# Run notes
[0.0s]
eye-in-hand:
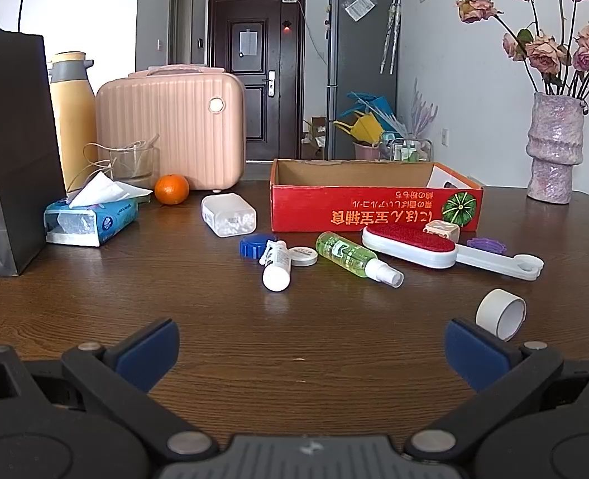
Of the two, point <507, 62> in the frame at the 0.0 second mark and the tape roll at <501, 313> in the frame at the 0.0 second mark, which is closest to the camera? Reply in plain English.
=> the tape roll at <501, 313> in the frame at the 0.0 second mark
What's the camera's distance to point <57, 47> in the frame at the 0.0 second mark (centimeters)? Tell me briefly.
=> 257 cm from the camera.
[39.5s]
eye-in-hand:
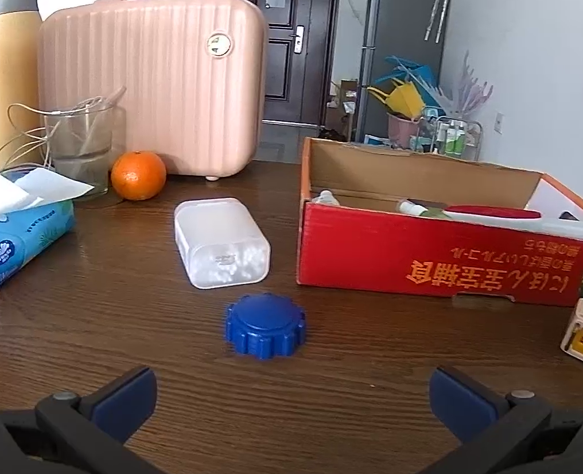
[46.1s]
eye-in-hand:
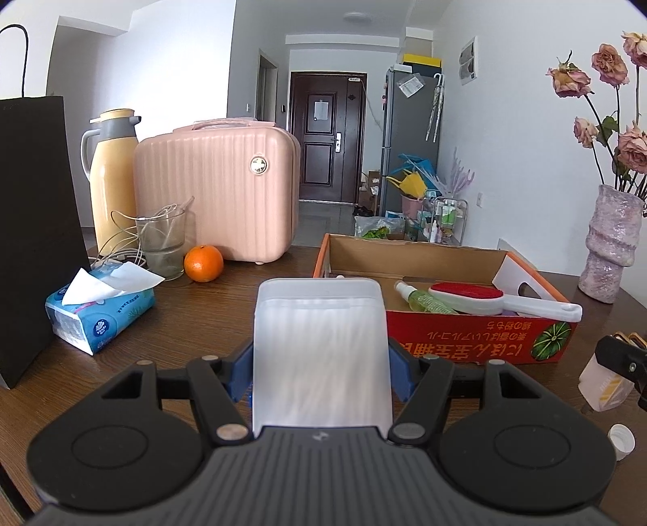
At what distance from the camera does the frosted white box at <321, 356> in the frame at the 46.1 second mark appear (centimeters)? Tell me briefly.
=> About 12 cm.
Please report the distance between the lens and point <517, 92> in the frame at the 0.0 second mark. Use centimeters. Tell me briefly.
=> Around 130 cm.
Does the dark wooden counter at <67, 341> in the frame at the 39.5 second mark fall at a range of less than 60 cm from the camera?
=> yes
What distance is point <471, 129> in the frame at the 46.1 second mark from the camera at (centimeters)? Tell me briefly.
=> Maybe 182 cm.
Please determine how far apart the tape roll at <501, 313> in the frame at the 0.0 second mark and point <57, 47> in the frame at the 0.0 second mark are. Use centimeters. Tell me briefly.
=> Best guess: 337 cm.
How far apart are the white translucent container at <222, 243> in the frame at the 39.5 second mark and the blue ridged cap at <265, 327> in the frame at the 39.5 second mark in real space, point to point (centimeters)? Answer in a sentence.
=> They're about 9 cm apart.
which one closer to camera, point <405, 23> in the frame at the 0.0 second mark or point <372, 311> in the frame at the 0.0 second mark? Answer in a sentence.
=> That's point <372, 311> in the frame at the 0.0 second mark.
